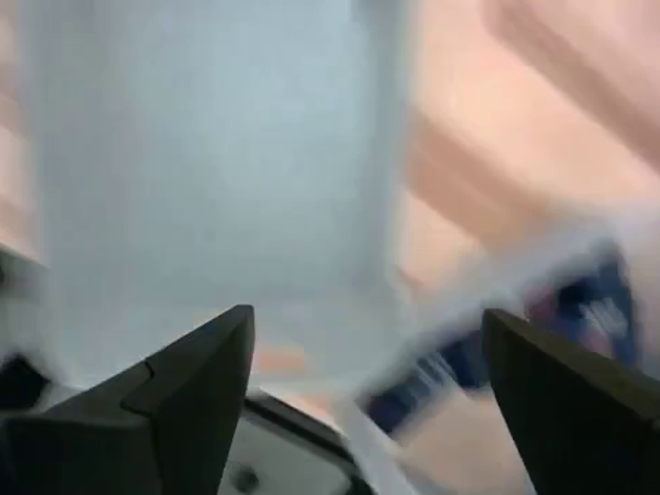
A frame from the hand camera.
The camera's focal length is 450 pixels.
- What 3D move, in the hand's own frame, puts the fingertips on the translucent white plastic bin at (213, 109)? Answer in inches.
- 2.7 in left, then 1.7 in up, then 5.4 in forward
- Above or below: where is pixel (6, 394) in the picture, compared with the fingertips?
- Below
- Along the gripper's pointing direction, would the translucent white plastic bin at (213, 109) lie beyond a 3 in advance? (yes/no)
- Yes
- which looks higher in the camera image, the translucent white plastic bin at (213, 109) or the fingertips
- The translucent white plastic bin at (213, 109)
